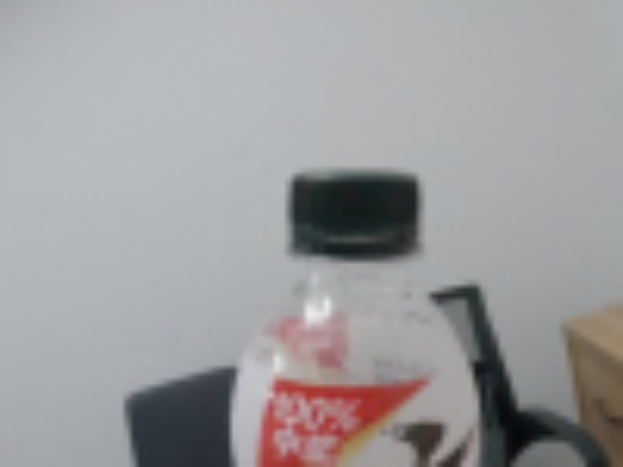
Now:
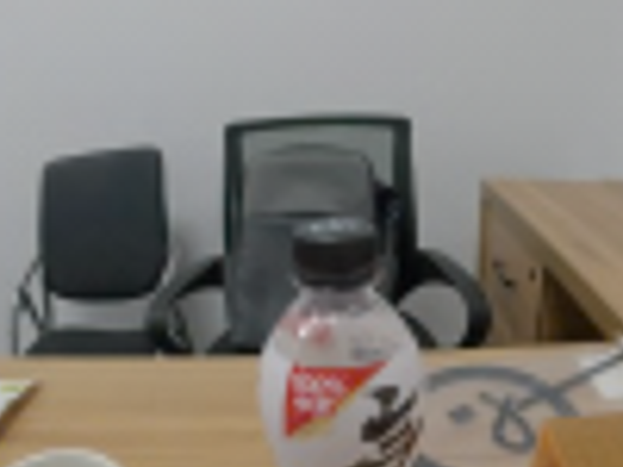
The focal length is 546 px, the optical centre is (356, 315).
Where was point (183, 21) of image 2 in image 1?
[229, 233]
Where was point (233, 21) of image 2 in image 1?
[278, 224]
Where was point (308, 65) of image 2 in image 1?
hidden
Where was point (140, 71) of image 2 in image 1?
[199, 291]
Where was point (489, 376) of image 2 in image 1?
out of view
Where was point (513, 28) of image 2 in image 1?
[544, 157]
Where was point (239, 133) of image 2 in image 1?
hidden
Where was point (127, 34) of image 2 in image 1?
[177, 255]
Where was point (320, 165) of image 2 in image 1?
hidden
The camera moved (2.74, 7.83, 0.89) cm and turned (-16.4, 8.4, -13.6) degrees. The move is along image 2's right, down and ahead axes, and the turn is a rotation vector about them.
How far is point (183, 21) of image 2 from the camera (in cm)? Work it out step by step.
In image 1: (229, 233)
Lens distortion: too large to triangulate
Depth ≈ 132.5 cm
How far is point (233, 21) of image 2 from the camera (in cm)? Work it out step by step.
In image 1: (278, 224)
Lens distortion: too large to triangulate
Depth ≈ 133.9 cm
